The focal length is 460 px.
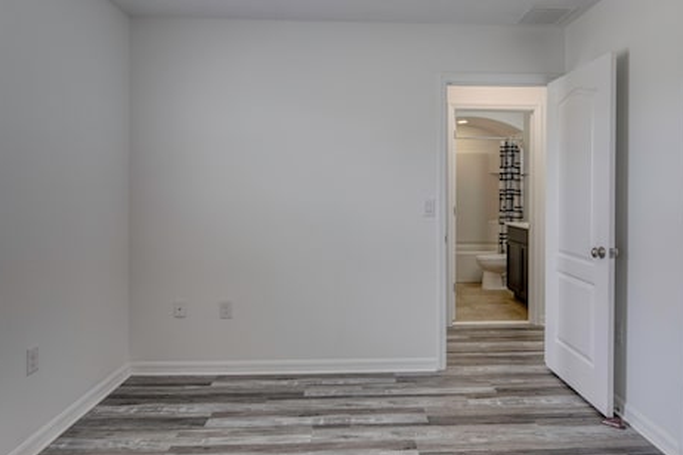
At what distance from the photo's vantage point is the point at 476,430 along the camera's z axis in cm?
246

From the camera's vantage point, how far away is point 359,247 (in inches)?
128

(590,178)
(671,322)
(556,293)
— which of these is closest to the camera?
(671,322)

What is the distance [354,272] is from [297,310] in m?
0.48

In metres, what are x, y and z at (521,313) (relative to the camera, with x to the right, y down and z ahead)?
(1.88, 0.90, 4.72)

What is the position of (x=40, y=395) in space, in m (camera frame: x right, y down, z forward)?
(-1.46, 0.81, 2.39)

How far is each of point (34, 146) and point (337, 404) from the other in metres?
2.11

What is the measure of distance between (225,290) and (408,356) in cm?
137

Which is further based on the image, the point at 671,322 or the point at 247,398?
the point at 247,398

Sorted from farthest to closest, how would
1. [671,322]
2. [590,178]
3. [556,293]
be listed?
[556,293]
[590,178]
[671,322]

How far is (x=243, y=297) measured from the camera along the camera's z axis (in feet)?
10.7

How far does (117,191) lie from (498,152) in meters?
5.47

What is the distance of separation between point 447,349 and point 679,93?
8.04ft

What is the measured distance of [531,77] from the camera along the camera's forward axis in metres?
3.14

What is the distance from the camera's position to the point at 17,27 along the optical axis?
6.90ft

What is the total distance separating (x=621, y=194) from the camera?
8.14 feet

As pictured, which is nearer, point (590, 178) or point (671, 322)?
point (671, 322)

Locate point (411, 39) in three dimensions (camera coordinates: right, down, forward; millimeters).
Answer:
(497, -1331, 3115)

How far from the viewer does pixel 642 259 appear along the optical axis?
2.34 meters

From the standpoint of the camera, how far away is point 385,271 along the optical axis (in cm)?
325

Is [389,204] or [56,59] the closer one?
[56,59]

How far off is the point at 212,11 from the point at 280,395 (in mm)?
2513

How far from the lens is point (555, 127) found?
2.98 meters
